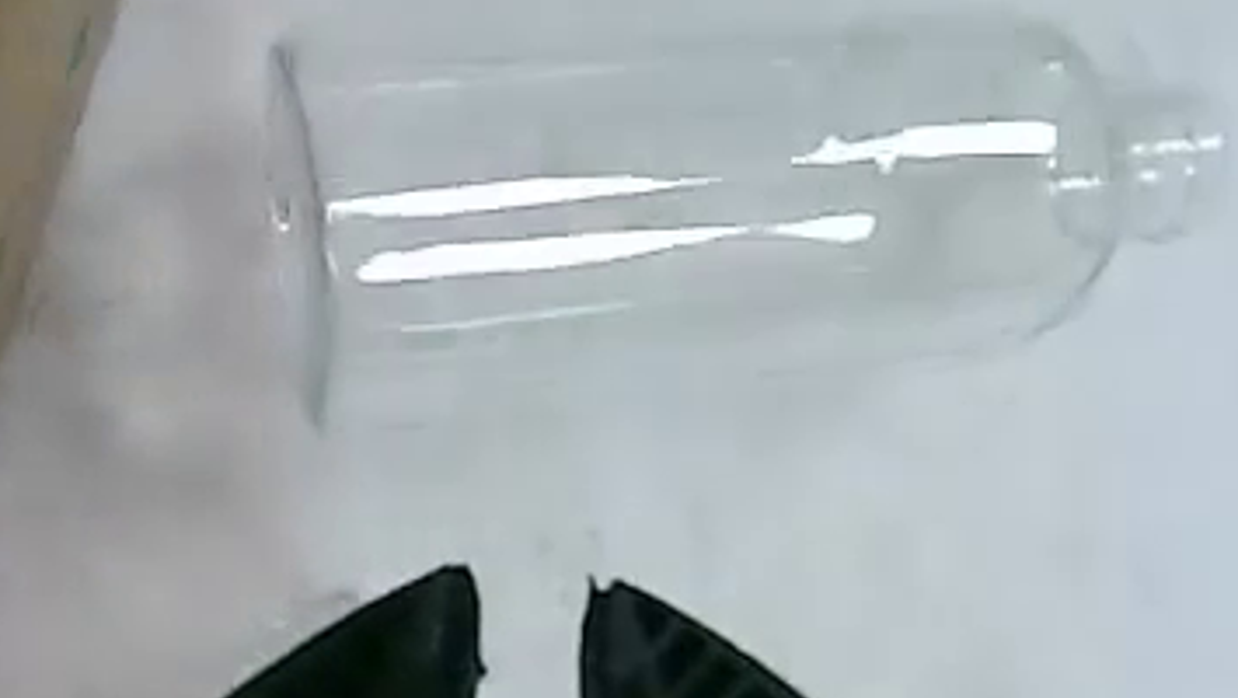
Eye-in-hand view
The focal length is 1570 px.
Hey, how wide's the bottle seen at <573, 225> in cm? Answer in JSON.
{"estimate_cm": 4.9}
